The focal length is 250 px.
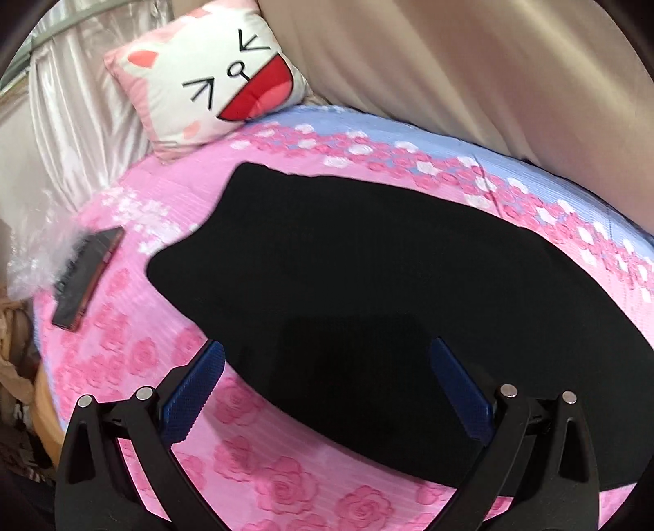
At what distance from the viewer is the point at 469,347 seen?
14.5cm

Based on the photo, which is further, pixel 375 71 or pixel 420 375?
pixel 375 71

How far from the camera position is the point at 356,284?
7.02 inches

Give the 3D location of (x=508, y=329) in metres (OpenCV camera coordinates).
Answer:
(0.140, 0.048, 0.152)

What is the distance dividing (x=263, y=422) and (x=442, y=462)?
114mm

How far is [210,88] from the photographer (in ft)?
1.14

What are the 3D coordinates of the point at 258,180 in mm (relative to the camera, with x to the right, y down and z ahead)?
(-68, -87, 238)

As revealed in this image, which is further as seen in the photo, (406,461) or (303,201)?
(303,201)

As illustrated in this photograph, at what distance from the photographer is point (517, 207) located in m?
0.26

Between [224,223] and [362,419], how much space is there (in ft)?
0.65

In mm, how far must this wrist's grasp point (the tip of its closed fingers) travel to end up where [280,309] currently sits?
50

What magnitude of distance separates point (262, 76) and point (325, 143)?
22.2 cm

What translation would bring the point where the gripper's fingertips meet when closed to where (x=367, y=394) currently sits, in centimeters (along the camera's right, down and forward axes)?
(2.4, 3.9, 0.0)

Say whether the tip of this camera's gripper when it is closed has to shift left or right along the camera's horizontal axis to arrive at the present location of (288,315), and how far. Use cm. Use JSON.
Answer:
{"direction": "left", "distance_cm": 2.5}

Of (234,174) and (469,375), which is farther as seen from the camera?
(234,174)

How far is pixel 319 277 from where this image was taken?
18.4 cm

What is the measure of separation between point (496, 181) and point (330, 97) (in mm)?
390

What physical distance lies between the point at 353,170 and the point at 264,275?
0.21 metres

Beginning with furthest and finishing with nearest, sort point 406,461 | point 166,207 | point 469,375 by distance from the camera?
point 166,207, point 406,461, point 469,375

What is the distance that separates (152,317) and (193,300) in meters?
0.06

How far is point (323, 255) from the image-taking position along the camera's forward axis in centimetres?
19.4

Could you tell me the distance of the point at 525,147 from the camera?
301 millimetres

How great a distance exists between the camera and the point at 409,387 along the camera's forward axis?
0.418 ft

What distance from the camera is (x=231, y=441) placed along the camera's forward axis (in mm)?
124

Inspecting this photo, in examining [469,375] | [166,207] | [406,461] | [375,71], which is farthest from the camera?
[375,71]

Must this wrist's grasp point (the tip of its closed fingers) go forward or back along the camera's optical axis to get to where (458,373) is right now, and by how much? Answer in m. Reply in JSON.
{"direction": "back", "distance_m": 0.052}

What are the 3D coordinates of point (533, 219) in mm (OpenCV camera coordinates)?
(276, -62, 247)
